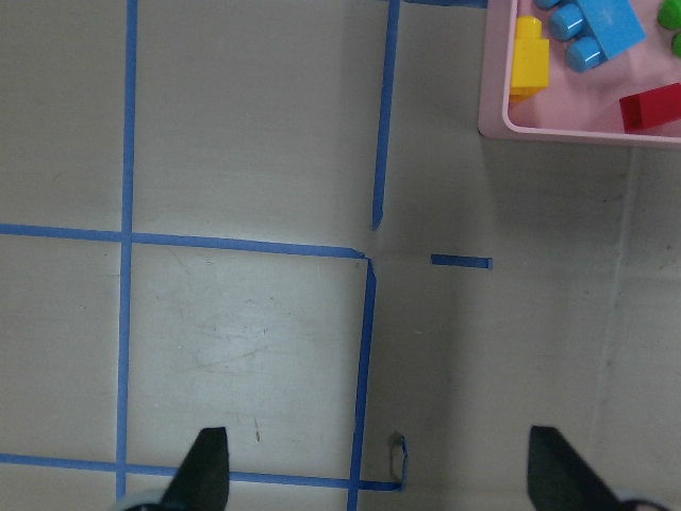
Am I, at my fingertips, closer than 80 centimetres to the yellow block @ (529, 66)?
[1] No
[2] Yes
2
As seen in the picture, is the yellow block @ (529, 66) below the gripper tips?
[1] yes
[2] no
2
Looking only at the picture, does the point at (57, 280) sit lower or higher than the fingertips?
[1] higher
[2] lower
1
